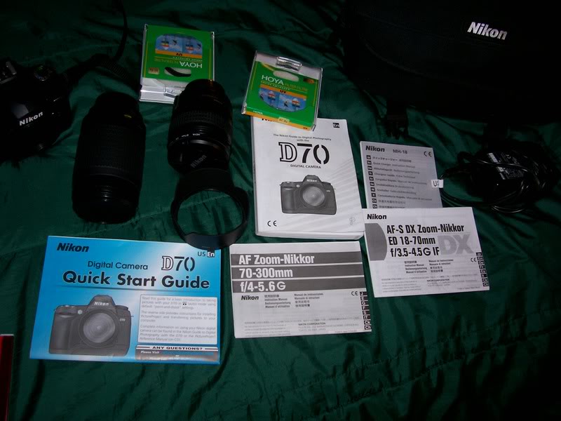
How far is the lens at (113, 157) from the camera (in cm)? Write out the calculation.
Edges: (116, 91), (102, 223)
True span ≈ 15.3 cm
Span in the image = √((116 − 102)² + (223 − 91)²) = 133 px
Focal length ≈ 550 px
Depth = focal length × true span ÷ span in the image = 550 × 15.3 ÷ 133 = 63.3 cm
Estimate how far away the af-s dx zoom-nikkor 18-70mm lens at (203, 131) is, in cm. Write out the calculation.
Edges: (199, 79), (199, 168)
True span ≈ 10.4 cm
Span in the image = 168 − 79 = 89 px
Depth = focal length × true span ÷ span in the image = 550 × 10.4 ÷ 89 = 64.3 cm
